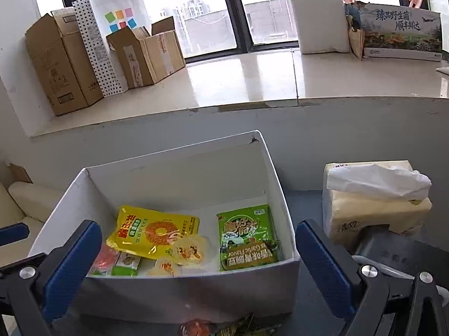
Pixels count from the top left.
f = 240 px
**Question:** To have a horizontal scan of the image reach the cartoon-lid jelly cup at pixel x=191, y=250 only after the tissue pack at pixel x=376, y=203, should it begin at the right or left edge?
[1] right [2] left
**Answer:** 1

**Question:** If a portrait-mode effect kept the foreground crisp and blurred the background, which of the yellow pouch at pixel x=153, y=231 or the reddish jelly cup at pixel x=197, y=332 would end up sharper?
[1] the yellow pouch [2] the reddish jelly cup
**Answer:** 2

**Question:** Seen from the reverse side of a transparent slide of this photo, which side of the reddish jelly cup at pixel x=197, y=332 is the tissue pack at pixel x=376, y=203 on: right or left?
[1] left [2] right
**Answer:** 1

**Question:** After exchanging the positions of the reddish jelly cup at pixel x=197, y=332 and the cartoon-lid jelly cup at pixel x=191, y=250, would the camera see the cartoon-lid jelly cup at pixel x=191, y=250 as the more distant of the two?
[1] yes [2] no
**Answer:** 2

